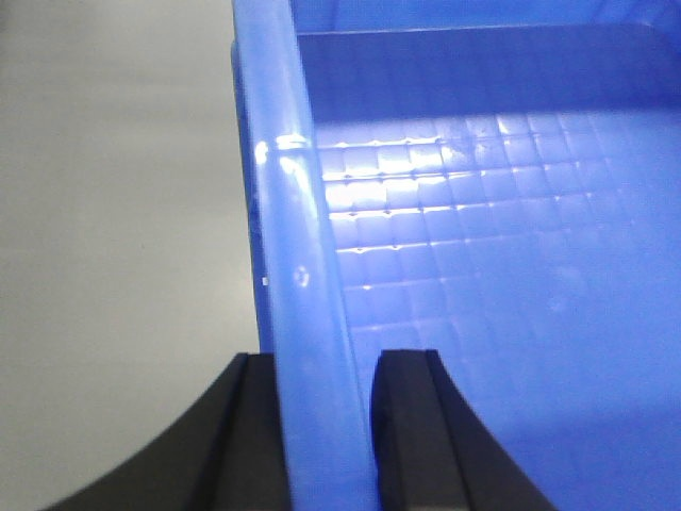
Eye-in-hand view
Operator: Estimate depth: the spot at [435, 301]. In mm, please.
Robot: 268 millimetres
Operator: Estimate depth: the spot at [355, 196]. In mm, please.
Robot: 289 millimetres
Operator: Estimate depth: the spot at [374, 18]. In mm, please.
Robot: 354 millimetres
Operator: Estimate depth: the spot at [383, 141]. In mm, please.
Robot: 305 millimetres
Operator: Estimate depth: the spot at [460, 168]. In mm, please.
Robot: 304 millimetres
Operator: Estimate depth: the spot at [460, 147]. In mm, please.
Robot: 309 millimetres
